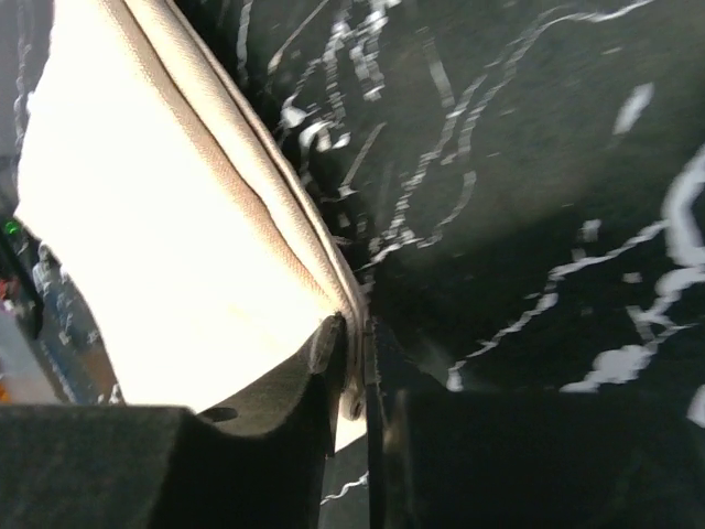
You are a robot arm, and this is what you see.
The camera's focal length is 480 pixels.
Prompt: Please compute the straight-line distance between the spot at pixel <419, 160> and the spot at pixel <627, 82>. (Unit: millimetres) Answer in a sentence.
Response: In the real scene, the spot at pixel <419, 160> and the spot at pixel <627, 82> are separated by 57 millimeters, point to point.

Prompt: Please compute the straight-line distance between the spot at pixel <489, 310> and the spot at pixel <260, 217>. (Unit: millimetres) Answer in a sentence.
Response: In the real scene, the spot at pixel <489, 310> and the spot at pixel <260, 217> are separated by 88 millimeters, point to point.

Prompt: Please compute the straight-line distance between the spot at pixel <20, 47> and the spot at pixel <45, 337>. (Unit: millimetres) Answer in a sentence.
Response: In the real scene, the spot at pixel <20, 47> and the spot at pixel <45, 337> are separated by 289 millimeters, point to point.

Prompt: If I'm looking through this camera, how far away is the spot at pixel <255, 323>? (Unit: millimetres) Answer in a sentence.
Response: The camera sees the spot at pixel <255, 323> at a depth of 210 millimeters.

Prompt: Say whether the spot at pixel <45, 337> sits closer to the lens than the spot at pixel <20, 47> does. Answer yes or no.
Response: No.

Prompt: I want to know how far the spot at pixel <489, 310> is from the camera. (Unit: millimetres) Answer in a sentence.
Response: The spot at pixel <489, 310> has a depth from the camera of 136 millimeters.

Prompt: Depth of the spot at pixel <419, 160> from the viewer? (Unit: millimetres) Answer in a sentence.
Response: The distance from the camera to the spot at pixel <419, 160> is 138 millimeters.

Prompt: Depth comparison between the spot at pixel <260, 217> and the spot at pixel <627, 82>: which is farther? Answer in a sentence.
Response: Of the spot at pixel <260, 217> and the spot at pixel <627, 82>, the camera is farther from the spot at pixel <260, 217>.

